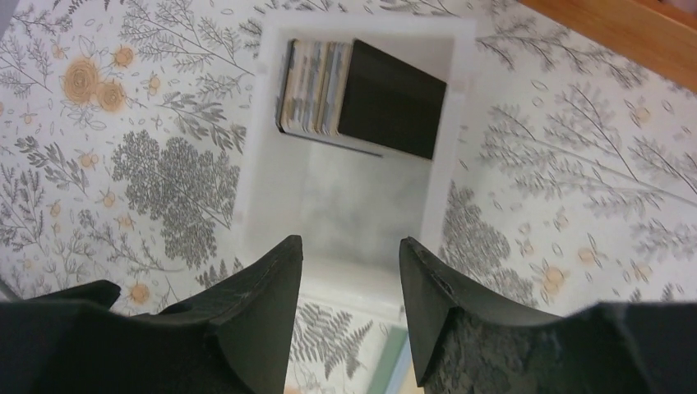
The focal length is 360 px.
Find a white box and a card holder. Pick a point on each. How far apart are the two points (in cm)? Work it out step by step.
White box: pixel (339, 196), depth ≈ 27.5 cm
Card holder: pixel (359, 103), depth ≈ 20.3 cm
Difference in the image plane ≈ 5.4 cm
Depth difference = 27.5 − 20.3 = 7.2 cm
Straight-line distance = √(difference in the image plane² + depth difference²) = √(5.4² + 7.2²) = 9.0 cm
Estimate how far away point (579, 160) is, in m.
0.23
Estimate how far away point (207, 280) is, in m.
0.31
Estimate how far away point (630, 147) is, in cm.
22.6
